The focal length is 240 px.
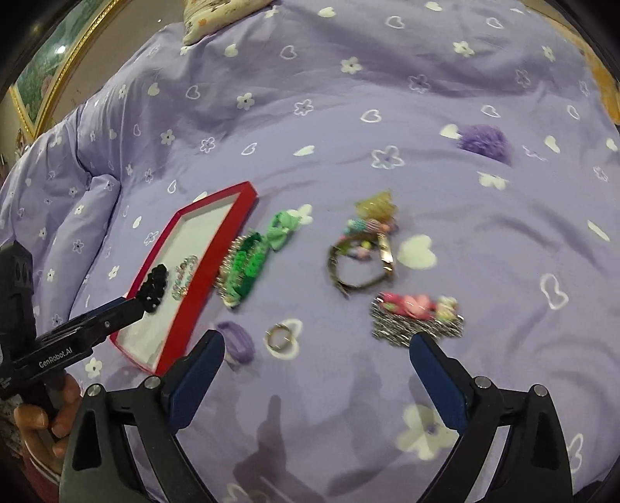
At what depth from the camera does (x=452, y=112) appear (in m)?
0.302

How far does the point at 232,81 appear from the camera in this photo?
15.67 inches

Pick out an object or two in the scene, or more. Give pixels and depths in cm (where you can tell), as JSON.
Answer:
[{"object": "red-rimmed tray", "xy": [248, 193], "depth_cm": 32.3}, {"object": "small gold ring", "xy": [279, 336]}, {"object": "purple pom-pom", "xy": [484, 142], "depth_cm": 22.0}, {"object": "purple hair tie", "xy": [237, 341]}, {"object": "black scrunchie", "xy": [153, 288], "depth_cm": 31.9}, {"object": "pastel bead bracelet", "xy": [185, 277]}]

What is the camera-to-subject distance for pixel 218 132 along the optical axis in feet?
1.518

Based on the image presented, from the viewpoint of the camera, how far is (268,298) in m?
0.227

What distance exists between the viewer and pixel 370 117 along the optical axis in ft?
1.169

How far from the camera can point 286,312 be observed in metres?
0.211

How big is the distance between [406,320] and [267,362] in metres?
0.116

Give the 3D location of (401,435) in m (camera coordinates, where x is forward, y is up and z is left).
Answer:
(0.111, -0.104, -0.053)

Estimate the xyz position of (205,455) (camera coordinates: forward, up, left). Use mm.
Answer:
(130, -152, 88)

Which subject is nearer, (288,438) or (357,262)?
(288,438)

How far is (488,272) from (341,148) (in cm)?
26.9

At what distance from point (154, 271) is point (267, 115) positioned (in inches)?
15.17

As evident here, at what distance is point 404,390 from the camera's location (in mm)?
132

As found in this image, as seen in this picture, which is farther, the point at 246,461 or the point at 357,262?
the point at 357,262

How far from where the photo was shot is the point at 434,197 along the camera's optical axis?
224 millimetres

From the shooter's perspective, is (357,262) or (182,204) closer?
(357,262)

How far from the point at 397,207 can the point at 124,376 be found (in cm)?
41.6
